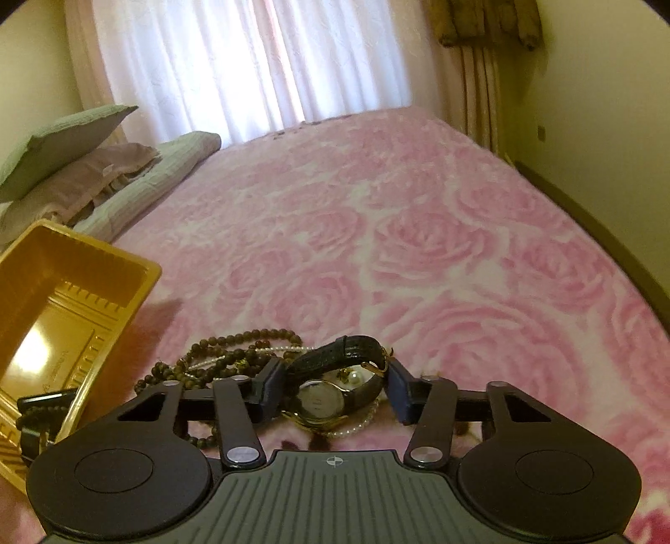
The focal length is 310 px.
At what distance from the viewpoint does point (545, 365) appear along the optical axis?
158 millimetres

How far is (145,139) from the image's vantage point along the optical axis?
1.717 m

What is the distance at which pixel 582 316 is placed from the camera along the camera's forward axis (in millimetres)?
173

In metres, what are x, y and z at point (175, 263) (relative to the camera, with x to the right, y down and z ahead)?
(-0.228, -0.036, 0.412)

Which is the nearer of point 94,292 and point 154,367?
point 154,367

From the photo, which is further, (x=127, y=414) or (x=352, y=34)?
(x=352, y=34)

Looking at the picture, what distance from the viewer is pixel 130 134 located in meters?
1.684

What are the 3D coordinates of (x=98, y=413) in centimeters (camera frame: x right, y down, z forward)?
(-21.2, 11.4, 20.7)

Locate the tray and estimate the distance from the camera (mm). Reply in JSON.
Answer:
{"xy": [105, 268], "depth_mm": 291}

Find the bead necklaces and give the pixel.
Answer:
(235,352)

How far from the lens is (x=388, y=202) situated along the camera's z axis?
395 mm

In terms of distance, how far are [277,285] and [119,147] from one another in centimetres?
84.7

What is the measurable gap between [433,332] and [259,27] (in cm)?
192.2

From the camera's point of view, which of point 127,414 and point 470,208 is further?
point 470,208

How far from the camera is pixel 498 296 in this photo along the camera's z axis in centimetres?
21.4

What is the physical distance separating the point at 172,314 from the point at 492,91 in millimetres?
1948

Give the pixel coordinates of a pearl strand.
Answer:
[361, 424]

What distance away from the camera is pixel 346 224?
0.371 meters

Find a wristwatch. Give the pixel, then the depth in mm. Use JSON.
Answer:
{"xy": [323, 402], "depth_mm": 127}

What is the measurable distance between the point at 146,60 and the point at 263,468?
235.4 centimetres

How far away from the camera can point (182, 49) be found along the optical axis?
1.355 m
